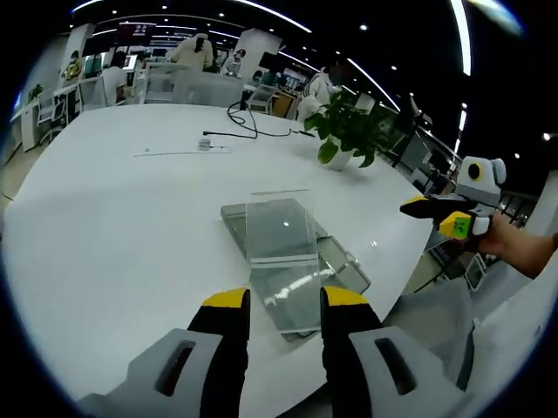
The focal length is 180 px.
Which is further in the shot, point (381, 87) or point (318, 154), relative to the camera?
point (381, 87)

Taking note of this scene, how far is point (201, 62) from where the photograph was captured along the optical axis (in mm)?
1449

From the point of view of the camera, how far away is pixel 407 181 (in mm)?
1495

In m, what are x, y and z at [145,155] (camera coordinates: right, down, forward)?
(-0.360, -0.138, 0.364)

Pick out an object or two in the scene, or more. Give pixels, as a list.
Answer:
- clear plastic box (288, 262)

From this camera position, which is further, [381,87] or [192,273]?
[381,87]

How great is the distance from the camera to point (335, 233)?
41.6cm

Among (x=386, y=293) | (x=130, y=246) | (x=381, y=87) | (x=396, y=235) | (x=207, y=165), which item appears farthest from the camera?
(x=381, y=87)

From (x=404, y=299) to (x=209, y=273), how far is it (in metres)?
0.402

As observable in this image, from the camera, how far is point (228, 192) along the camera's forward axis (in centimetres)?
38.6

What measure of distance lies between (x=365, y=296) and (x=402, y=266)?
0.207 metres

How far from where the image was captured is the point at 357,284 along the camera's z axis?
0.893 feet

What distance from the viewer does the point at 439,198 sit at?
0.204 meters

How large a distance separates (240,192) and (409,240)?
597mm

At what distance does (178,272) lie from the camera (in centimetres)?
21.4

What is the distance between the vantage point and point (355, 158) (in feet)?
3.619

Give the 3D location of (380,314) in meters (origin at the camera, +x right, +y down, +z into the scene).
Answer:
(0.187, 0.206, 0.274)

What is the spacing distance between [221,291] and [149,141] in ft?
1.601
